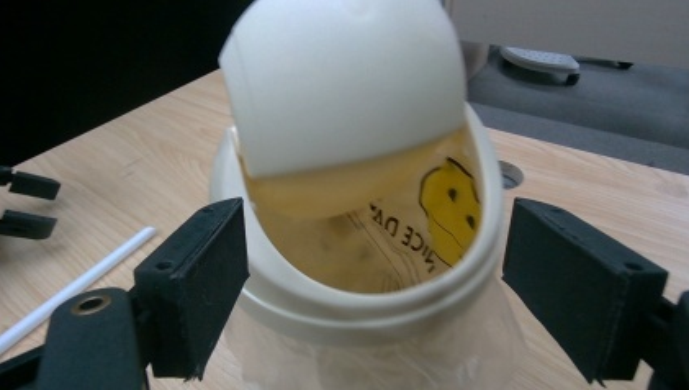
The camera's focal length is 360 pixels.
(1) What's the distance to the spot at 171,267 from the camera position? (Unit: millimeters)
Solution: The camera is 65 mm from the spot at 171,267.
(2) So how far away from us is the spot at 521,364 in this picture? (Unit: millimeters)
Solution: Depth: 232 mm.
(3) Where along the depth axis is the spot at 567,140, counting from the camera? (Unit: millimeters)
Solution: 1350 mm or so.
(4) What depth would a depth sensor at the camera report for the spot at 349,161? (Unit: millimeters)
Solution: About 122 mm.
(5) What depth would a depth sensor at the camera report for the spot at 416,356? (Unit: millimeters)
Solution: Approximately 138 mm.
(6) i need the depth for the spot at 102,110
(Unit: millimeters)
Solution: Close to 1274 mm.
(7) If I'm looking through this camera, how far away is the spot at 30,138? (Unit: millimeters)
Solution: It's roughly 1143 mm from the lens.
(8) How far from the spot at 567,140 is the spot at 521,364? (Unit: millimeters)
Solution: About 1375 mm apart.
